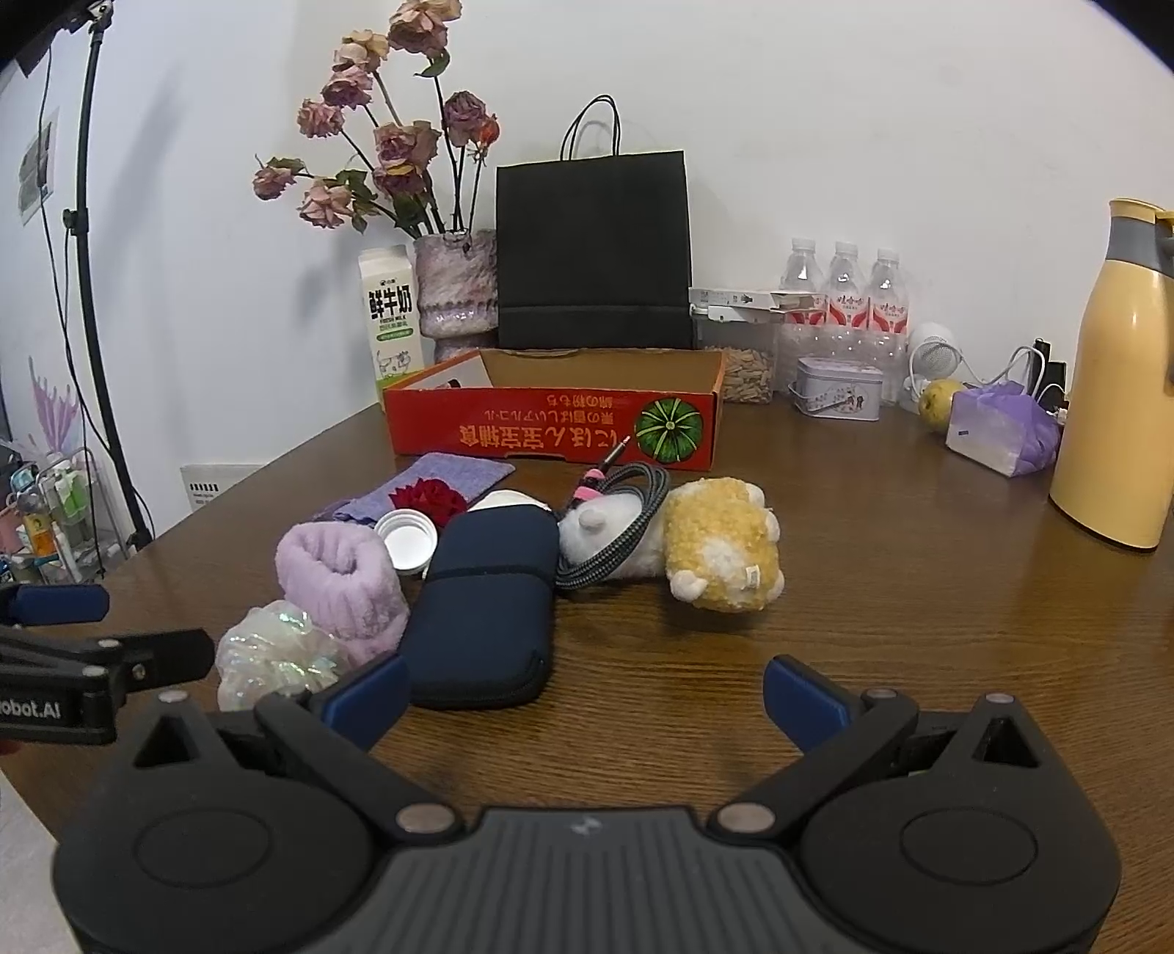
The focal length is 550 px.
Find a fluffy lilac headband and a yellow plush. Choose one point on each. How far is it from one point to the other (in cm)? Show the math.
Fluffy lilac headband: at (315, 574), depth: about 24.5 cm
Yellow plush: at (719, 525), depth: about 25.0 cm
Gap across the image: about 19.7 cm
Depth gap = 25.0 - 24.5 = 0.5 cm
Distance = sqrt(gap across the image^2 + depth gap^2) = sqrt(19.7^2 + 0.5^2) = 19.7 cm
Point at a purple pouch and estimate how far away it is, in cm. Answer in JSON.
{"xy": [1000, 428], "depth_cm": 44.9}
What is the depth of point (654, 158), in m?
0.55
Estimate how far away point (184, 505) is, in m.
1.19
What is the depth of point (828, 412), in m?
0.62
